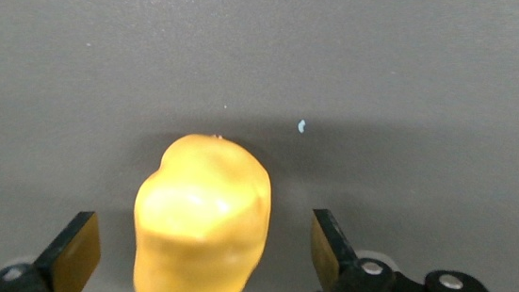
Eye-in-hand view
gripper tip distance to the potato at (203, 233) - 1.3cm
